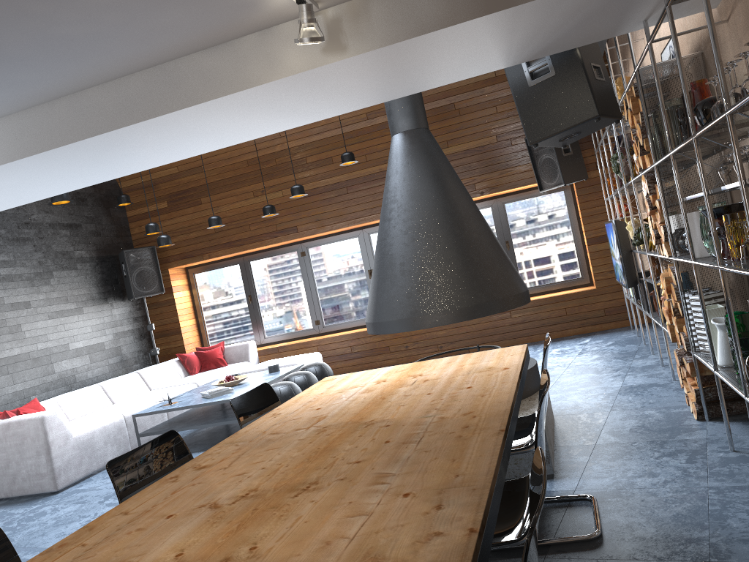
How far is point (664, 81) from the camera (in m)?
3.902
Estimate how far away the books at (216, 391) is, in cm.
623.0
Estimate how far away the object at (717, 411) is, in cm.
390.6
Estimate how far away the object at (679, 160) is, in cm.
407.8
